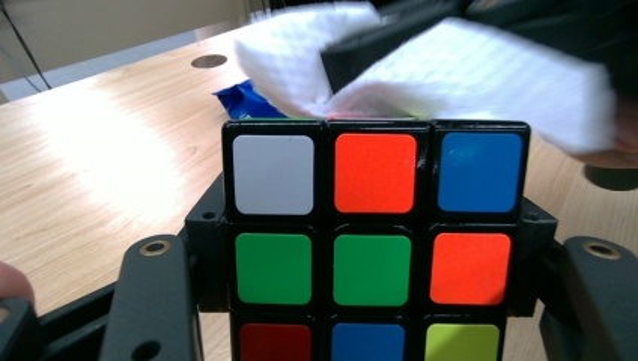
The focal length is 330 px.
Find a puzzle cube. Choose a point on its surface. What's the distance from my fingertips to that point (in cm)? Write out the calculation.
Where the fingertips would meet: pixel (347, 186), depth ≈ 11.2 cm
Puzzle cube: pixel (373, 248), depth ≈ 7.1 cm
Forward = object depth - fingertip depth = 7.1 - 11.2 = -4.1 cm
Right of the fingertips ≈ 0.2 cm
Down from the fingertips ≈ 1.3 cm
Distance = √(forward² + right² + down²) = √((-4.1)² + 0.2² + 1.3²) = 4.3 cm
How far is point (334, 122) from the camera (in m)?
0.068
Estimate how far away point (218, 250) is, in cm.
7.4
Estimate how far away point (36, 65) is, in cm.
119.3
